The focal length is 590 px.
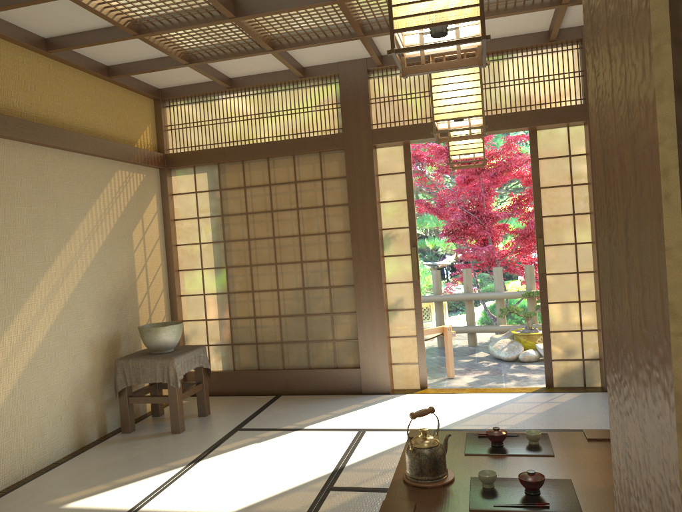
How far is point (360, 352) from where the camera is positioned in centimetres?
534

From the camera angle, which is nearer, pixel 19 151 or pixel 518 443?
pixel 518 443

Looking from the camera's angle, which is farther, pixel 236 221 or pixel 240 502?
pixel 236 221

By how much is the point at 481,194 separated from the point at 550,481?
5874mm

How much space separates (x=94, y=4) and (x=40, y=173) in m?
1.28

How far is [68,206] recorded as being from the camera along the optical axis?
445 centimetres

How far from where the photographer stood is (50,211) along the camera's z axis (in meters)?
4.27

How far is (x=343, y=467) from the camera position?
142 inches

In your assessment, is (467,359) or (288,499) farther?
(467,359)

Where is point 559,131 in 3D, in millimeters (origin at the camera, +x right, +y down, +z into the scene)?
(1873, -1063, 5056)

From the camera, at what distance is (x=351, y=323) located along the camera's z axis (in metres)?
5.44

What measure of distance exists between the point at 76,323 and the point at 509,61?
4.10 meters

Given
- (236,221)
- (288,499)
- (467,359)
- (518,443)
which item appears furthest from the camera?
(467,359)

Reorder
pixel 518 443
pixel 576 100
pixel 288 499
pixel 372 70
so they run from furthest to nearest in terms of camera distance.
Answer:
1. pixel 372 70
2. pixel 576 100
3. pixel 288 499
4. pixel 518 443

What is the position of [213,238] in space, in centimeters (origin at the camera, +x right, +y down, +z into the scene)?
(-124, -17, 574)

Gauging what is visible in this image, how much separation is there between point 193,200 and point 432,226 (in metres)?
6.45

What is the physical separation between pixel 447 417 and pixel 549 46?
124 inches

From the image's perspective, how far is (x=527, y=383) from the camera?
5.70 meters

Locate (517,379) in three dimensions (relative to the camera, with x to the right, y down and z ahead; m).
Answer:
(1.76, 1.23, 5.91)

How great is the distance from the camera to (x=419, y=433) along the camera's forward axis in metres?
3.08

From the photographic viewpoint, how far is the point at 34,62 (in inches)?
166

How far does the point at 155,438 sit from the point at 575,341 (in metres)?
3.54

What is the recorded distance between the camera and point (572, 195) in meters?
5.05
